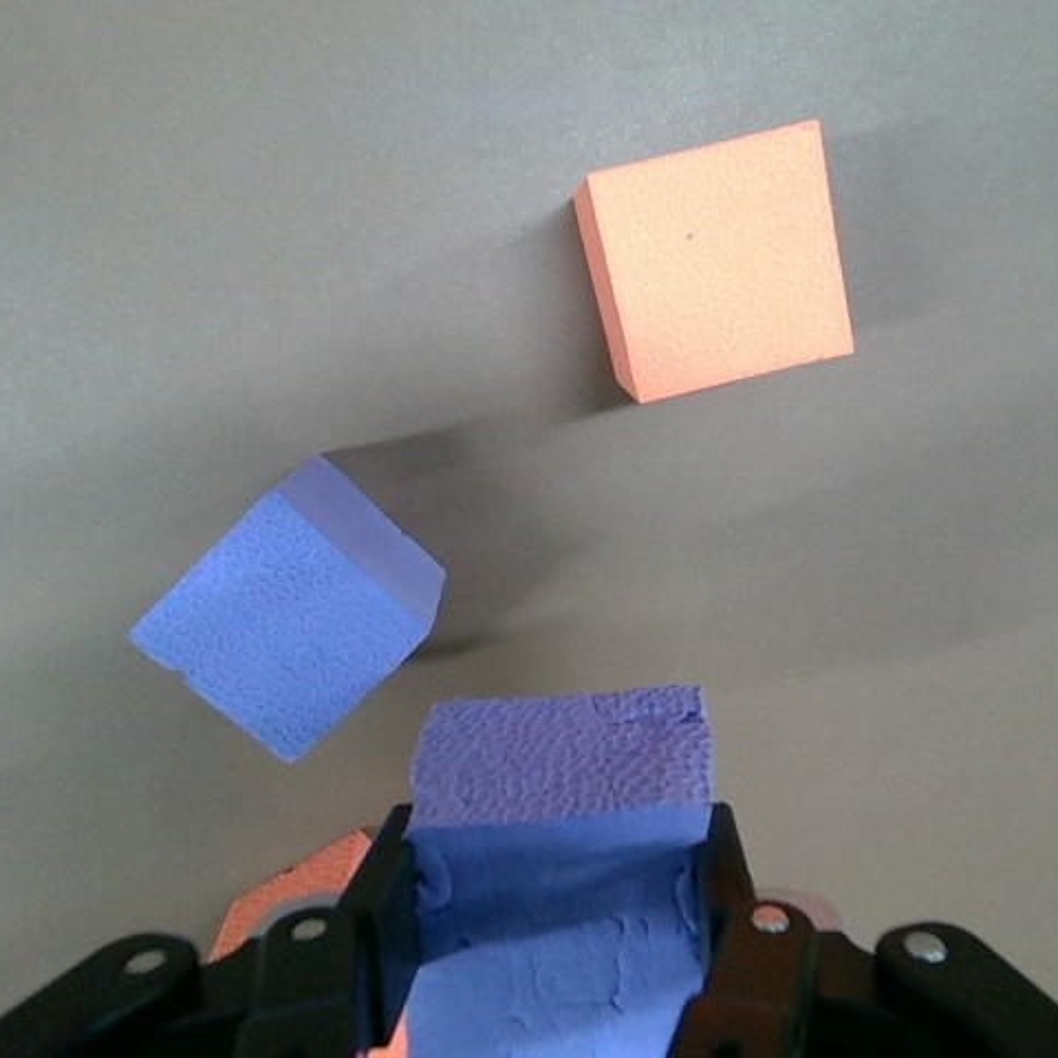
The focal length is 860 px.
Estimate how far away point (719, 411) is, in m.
0.288
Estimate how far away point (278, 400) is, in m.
0.274
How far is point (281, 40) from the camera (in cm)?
24.4
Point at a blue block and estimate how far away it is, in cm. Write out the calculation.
Location: (311, 600)
Opposite edges: (212, 701), (388, 522)
Span in the image = √((388 − 212)² + (701 − 522)²) = 251 px
Physical span ≈ 7.4 cm
Depth = focal length × physical span / span in the image = 860 × 7.4 / 251 = 25.4 cm
